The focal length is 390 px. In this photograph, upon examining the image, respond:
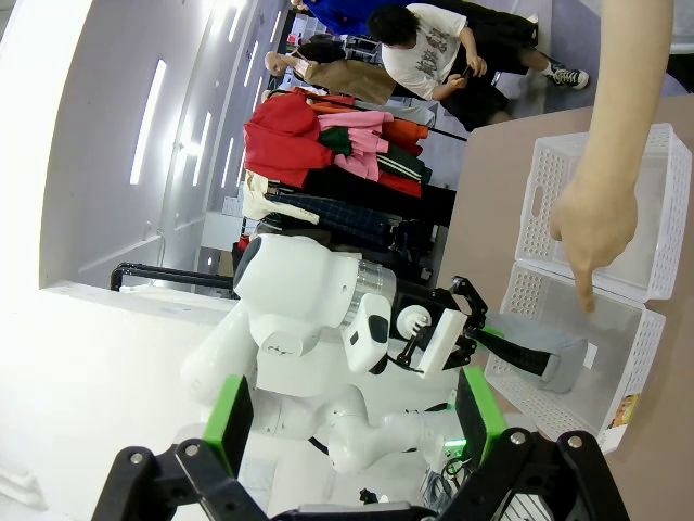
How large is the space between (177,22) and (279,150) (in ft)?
6.996

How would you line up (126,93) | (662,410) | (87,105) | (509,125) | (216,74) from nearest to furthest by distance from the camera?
(662,410)
(509,125)
(87,105)
(126,93)
(216,74)

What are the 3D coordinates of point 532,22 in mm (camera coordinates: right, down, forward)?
(1157, -1569, 1981)

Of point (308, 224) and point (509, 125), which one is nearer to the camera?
point (509, 125)

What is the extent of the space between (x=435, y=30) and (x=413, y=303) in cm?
174.2

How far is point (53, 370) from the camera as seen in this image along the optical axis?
1721 mm

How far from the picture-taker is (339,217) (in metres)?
1.950

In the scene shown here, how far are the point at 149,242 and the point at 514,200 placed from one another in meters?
3.610

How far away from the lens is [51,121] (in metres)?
1.487

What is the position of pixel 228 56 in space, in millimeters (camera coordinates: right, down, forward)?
(-1731, -2963, 4798)

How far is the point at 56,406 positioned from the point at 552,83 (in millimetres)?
3389

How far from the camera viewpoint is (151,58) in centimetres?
244.7

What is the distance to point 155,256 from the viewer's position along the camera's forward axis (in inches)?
150.04

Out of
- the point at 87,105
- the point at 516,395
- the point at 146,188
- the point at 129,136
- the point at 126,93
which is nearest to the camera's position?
the point at 516,395

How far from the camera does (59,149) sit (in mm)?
1613

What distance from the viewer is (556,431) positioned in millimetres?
466

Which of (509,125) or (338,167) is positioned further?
(338,167)

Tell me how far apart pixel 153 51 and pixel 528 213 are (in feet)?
9.949

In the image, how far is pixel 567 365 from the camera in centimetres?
41.5

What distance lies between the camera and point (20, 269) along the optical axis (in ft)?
5.204

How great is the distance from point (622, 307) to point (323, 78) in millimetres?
2888

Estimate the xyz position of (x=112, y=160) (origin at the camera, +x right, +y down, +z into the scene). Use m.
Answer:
(-1.668, -0.754, 2.323)

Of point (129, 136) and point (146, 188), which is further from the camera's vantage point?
point (146, 188)
